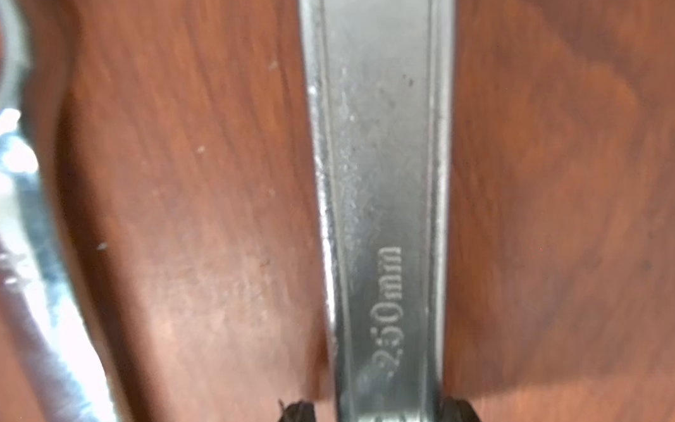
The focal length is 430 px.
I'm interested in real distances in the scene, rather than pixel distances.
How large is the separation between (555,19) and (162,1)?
0.216 feet

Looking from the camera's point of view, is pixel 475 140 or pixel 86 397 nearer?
pixel 475 140

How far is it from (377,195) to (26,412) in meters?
0.098

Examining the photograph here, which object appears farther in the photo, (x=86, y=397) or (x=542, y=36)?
(x=86, y=397)

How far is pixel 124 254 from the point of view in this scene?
0.303 feet

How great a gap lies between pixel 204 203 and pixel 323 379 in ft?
0.148

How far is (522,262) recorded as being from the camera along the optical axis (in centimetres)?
8.3

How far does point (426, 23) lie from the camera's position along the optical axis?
6.4 cm

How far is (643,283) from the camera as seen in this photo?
8.2 cm

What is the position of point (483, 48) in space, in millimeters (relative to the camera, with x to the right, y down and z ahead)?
(25, -26, 70)

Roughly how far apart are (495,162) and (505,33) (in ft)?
0.070

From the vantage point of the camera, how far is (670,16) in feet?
0.210

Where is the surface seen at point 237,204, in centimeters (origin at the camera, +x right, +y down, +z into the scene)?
(-1.9, -0.1, 8.5)

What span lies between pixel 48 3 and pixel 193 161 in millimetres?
32

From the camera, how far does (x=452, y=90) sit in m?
0.068

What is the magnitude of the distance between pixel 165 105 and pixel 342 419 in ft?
0.222

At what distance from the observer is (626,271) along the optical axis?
0.082m

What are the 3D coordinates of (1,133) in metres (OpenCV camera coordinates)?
(-0.055, -0.012, 0.078)

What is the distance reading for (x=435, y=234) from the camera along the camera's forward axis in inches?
2.99

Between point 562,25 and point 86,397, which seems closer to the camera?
point 562,25

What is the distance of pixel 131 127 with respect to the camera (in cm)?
8.2
